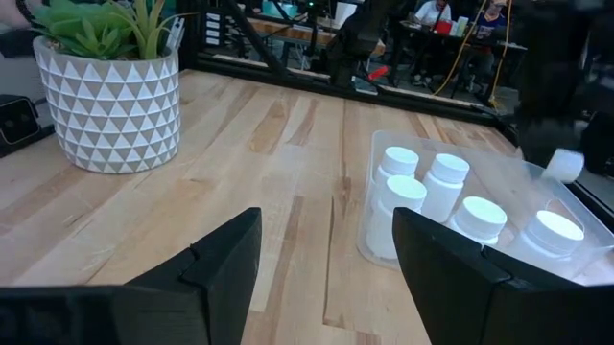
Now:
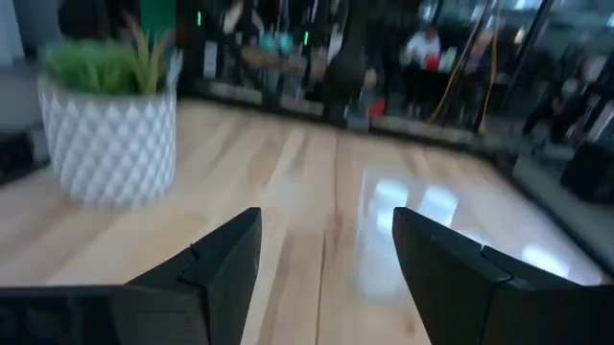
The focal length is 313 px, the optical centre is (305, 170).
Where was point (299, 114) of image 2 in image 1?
[305, 84]
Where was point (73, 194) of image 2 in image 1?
[78, 160]
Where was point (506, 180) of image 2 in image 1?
[518, 147]
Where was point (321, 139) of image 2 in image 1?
[328, 107]
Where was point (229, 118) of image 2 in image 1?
[234, 88]
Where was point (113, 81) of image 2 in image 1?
[112, 41]
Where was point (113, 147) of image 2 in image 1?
[116, 111]
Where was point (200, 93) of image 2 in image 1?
[204, 65]
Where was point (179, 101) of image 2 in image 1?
[182, 70]
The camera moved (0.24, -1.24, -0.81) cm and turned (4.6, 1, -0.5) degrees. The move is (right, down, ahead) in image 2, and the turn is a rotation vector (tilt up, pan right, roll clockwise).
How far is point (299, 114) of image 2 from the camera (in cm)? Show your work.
In image 1: (305, 84)
Lens distortion: small
With the camera's turn undone = (305, 84) rotated by (-4.6, -1, 0.5) degrees = (300, 110)
Parallax in y = 110 − 114 = -4 px, too small to triangulate
Estimated depth ≈ 75.7 cm
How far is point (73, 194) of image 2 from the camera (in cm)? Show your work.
In image 1: (78, 160)
Lens distortion: small
With the camera's turn undone = (78, 160) rotated by (-4.6, -1, 0.5) degrees = (69, 183)
Parallax in y = 183 − 194 = -11 px
Pixels from centre = 183 − 170 = 13 px
Depth = (focal length × move down − pixels from centre × move ahead) / parallax = (313 × (-1.24) − 13 × (-0.81)) / (-11) = (-388.12 − (-10.53)) / (-11) = -377.59 / (-11) = 34.3 cm
